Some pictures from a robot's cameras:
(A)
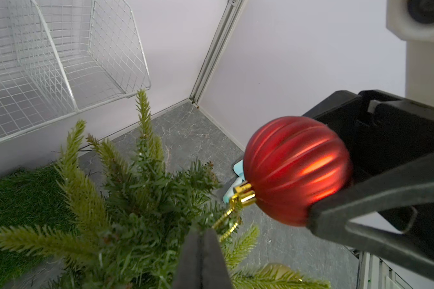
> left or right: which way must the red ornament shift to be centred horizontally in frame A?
Left
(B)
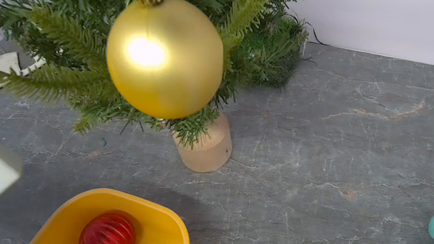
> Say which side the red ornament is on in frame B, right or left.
Left
